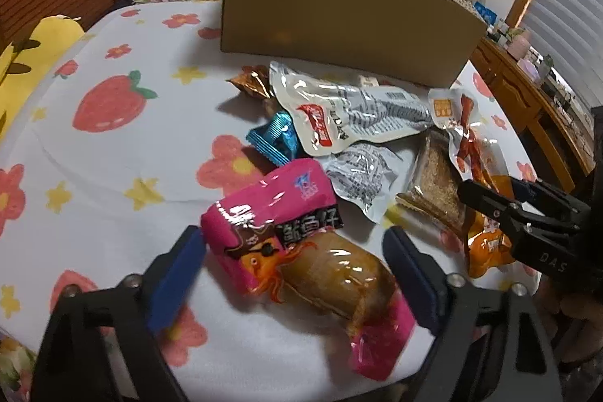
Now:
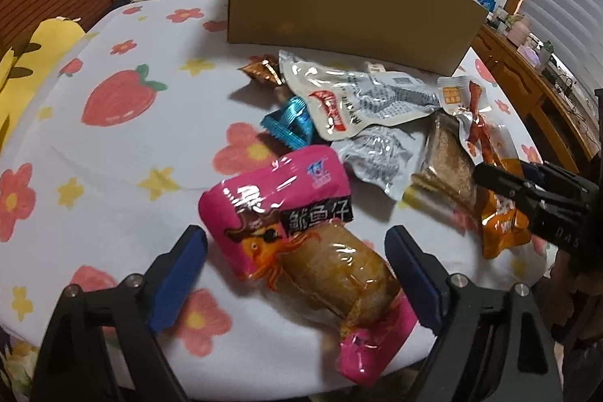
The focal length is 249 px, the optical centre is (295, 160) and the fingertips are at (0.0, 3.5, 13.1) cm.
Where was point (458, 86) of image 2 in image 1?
[449, 99]
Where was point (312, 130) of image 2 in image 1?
[296, 146]
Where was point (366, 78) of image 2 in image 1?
[357, 92]
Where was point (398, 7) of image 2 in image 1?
[395, 20]
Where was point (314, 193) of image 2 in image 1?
[304, 204]
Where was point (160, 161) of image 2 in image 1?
[146, 171]
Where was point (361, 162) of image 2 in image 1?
[341, 179]
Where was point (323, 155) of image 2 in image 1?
[309, 167]
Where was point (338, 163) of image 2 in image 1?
[323, 175]
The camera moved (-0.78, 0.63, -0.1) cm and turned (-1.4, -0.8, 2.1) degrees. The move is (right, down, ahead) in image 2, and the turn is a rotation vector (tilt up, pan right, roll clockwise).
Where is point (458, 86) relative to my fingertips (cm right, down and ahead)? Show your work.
Same point in image 1: (449, 99)
Lens distortion: too large to triangulate
Estimated depth ≈ 18.4 cm
Right of the camera ≈ 14.9 cm
Down from the camera ≈ -6.8 cm
From the fingertips = (right, down, depth) - fingertips = (14.9, -6.8, 18.4) - (0.0, 3.5, 13.1) = (14.9, -10.3, 5.3) cm
Would closing now pinch that exact spot? no
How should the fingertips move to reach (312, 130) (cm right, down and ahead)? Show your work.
Same point in image 1: (296, 146)
Lens distortion: small
With the camera's turn undone = (296, 146) rotated by (1.4, 0.8, -2.1) degrees = (299, 140)
Parallax in x = 299 - 312 = -13 px
Pixels from centre = 299 - 295 = 4 px
Depth = (focal length × move right - pixels from centre × move ahead) / parallax = (249 × (-0.78) - 4 × (-0.1)) / (-13) = (-194.22 - (-0.4)) / (-13) = -193.82 / (-13) = 14.9 cm
Right of the camera = (x - centre x) × depth / focal length = (312 - 295) × 14.9 / 249 = 1.0 cm
Down from the camera = (y - centre y) × depth / focal length = (130 - 160) × 14.9 / 249 = -1.8 cm
From the fingertips = (right, down, depth) - fingertips = (1.0, -1.8, 14.9) - (0.0, 3.5, 13.1) = (1.0, -5.3, 1.8) cm
Would closing now pinch that exact spot? no
